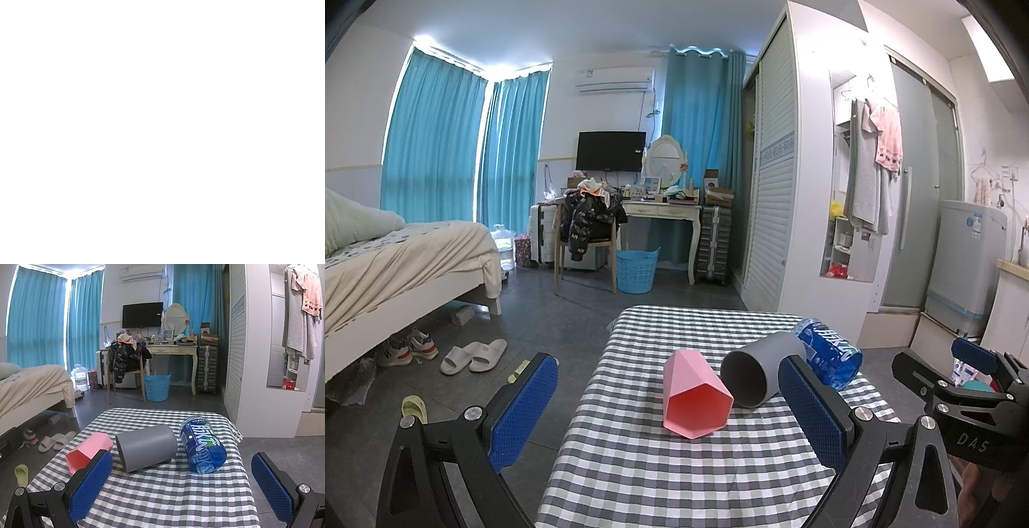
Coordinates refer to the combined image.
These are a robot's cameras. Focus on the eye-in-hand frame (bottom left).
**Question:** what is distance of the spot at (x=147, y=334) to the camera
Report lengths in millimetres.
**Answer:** 2755 millimetres

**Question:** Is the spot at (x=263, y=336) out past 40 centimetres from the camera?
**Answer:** yes

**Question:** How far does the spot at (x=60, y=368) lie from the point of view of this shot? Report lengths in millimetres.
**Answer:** 1455 millimetres

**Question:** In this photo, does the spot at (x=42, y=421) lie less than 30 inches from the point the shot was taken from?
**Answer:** no

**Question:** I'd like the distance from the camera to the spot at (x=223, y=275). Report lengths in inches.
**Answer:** 81.8 inches

